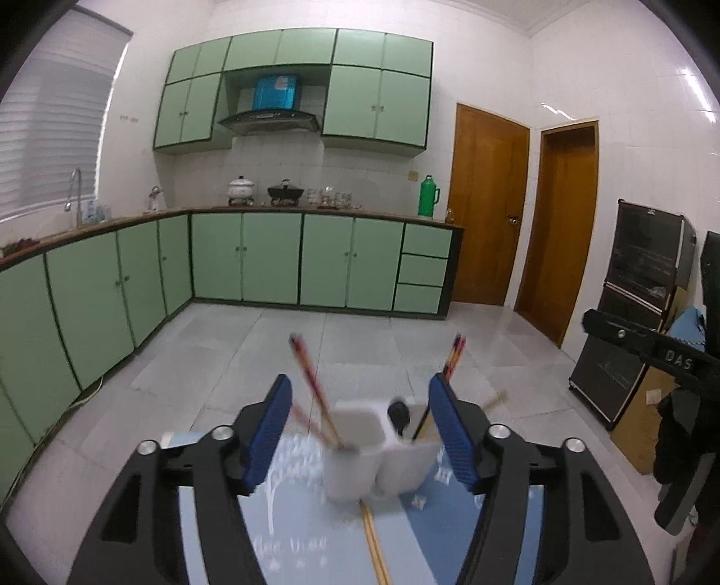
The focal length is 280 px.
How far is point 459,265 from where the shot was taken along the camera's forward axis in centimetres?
264.8

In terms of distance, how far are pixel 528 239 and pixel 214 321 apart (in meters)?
3.001

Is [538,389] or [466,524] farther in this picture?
[538,389]

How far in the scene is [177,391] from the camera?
1088 mm

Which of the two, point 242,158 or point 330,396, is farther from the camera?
point 242,158

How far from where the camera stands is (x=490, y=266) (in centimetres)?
266.8

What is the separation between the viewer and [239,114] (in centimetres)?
160.3

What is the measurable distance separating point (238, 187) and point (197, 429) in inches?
71.90

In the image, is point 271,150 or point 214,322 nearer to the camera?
point 214,322

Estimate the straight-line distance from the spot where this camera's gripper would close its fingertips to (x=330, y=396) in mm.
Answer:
1209

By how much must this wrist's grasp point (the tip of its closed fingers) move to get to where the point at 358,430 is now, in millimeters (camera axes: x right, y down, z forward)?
(-1, 114, 176)

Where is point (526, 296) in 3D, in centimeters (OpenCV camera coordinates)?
(181.6, -10.3, 261.9)

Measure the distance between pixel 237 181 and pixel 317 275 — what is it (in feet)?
3.450

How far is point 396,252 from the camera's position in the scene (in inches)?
79.09

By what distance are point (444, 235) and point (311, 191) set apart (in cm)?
107.2

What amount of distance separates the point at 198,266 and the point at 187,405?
1.331 metres

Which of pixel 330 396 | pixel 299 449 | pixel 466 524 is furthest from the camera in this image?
pixel 330 396

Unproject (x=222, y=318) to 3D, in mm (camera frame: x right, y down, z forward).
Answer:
(-1018, 97, 1862)

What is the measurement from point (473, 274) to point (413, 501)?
2696 mm

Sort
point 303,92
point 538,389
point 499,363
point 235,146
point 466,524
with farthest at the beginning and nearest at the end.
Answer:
point 235,146
point 303,92
point 499,363
point 538,389
point 466,524

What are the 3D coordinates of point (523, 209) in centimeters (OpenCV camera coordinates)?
(174.9, -103.3, 244.2)

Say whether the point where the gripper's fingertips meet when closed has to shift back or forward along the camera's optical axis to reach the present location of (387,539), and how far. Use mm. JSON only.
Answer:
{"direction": "forward", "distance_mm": 120}

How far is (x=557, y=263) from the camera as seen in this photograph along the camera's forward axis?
2.177m

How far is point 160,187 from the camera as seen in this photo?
1.922m

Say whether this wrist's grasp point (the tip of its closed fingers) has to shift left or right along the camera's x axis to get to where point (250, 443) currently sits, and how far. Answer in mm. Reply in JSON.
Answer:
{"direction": "left", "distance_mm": 36}

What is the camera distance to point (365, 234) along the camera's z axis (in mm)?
1953

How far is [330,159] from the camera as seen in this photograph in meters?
2.220
